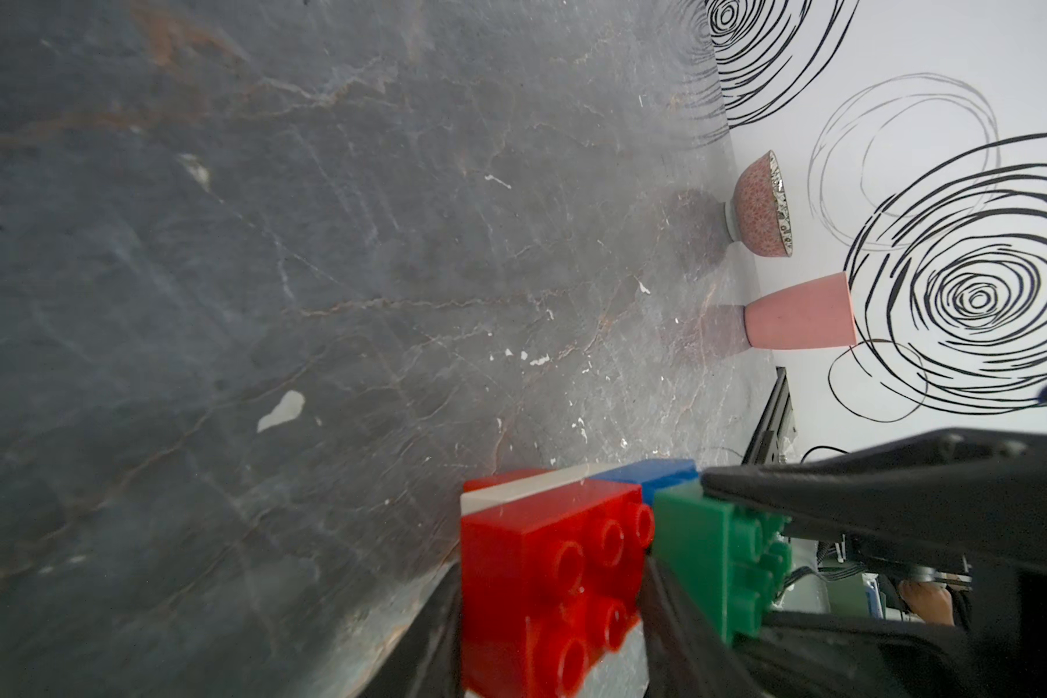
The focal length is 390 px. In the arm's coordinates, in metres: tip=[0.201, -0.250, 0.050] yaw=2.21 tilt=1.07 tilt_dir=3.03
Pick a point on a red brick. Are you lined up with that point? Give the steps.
Red brick: pixel (543, 562)
Where the gripper would land if it went straight down: (553, 573)
Error right in the picture ~ -0.022 m
Error up in the picture ~ 0.009 m
Picture right, in the arm's axes = (cos(yaw), sin(yaw)) = (cos(2.21), sin(2.21)) = (-0.597, 0.803)
Picture up, in the arm's axes = (-sin(yaw), cos(yaw)) = (-0.803, -0.597)
Move = error right * picture right + error up * picture up = -0.022 * (-0.597, 0.803) + 0.009 * (-0.803, -0.597) = (0.006, -0.023) m
Target = tip + move = (0.201, -0.250) + (0.006, -0.023) = (0.207, -0.273) m
Length of the move = sqrt(0.006**2 + (-0.023)**2) = 0.024 m
Lined up (within 0.02 m)? 0.024 >= 0.02, so no
